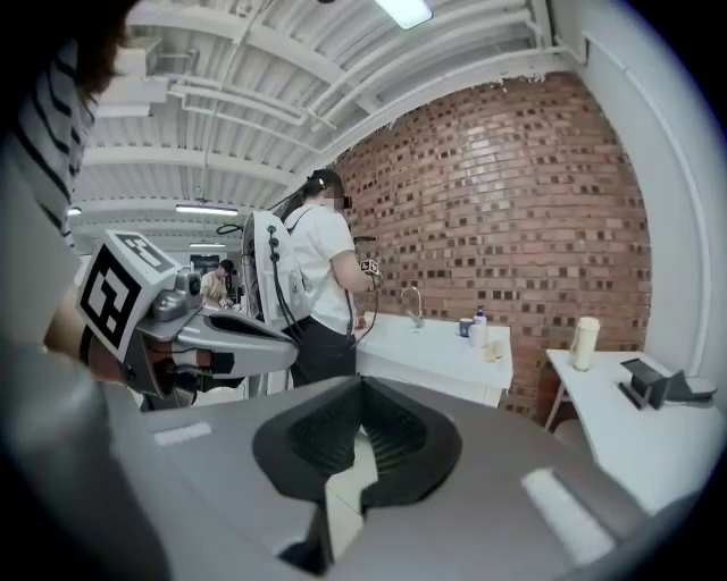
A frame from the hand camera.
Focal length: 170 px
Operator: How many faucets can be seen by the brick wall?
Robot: One faucet.
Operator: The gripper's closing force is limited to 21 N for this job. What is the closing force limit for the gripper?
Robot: 21 N.
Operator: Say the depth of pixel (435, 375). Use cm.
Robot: 56.7
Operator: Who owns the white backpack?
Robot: Can't tell from the photo.
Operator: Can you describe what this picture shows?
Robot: A wide fisheye view past a gripper shows a person in a white shirt with a white backpack standing at a white sink counter by a brick wall, with another person in the background.
